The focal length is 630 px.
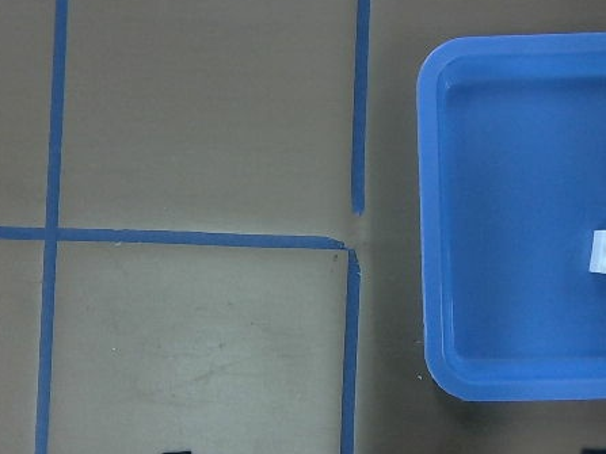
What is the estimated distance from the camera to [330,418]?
48.8 cm

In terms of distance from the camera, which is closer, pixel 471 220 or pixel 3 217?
pixel 471 220

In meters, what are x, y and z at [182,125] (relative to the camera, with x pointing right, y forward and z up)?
(-0.095, 0.504, 0.080)

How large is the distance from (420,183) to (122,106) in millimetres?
243

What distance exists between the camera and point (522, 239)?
0.477 m

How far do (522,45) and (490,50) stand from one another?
23mm

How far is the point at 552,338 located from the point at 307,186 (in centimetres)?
22.3

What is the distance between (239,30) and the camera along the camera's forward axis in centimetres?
50.1

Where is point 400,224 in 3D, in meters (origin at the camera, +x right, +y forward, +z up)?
(0.076, 0.486, 0.002)

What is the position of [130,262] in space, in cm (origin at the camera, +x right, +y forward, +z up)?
(-13.5, 50.5, -2.8)

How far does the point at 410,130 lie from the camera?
0.487 metres

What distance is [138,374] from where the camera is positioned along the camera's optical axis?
50.2 centimetres

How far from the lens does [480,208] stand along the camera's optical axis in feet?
1.574

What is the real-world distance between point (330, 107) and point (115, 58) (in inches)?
6.87

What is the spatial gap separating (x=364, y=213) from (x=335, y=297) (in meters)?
0.069

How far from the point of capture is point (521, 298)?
0.476m

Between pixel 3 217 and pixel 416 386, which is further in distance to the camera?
pixel 3 217

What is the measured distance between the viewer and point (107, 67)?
20.07 inches

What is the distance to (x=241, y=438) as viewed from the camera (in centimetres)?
49.4

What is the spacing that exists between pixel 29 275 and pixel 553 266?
412mm
